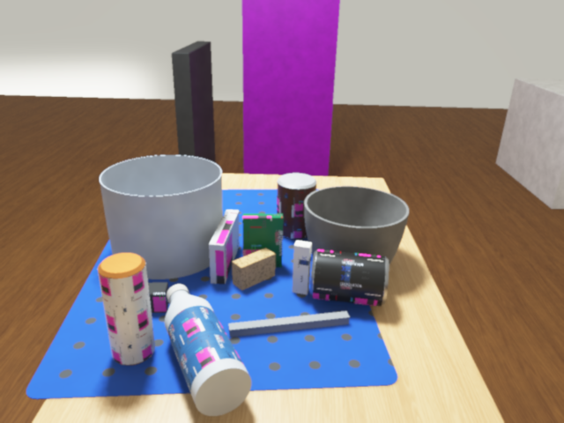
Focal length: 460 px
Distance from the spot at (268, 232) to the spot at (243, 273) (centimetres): 8.5 centimetres
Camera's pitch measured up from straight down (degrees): 65°
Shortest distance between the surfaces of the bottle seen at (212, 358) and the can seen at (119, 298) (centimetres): 1.5 centimetres
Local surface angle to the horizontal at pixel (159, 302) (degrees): 90°
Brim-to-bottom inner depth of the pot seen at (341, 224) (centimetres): 9.5 centimetres
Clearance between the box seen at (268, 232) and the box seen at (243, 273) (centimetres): 0.6 centimetres
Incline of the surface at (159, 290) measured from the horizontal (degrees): 2°
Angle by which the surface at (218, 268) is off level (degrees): 90°
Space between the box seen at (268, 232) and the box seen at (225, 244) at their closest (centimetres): 1.8 centimetres
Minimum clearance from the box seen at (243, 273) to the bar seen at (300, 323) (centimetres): 9.1 centimetres
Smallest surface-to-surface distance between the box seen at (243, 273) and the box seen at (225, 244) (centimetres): 1.2 centimetres
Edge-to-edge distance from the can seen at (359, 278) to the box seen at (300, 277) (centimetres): 0.4 centimetres
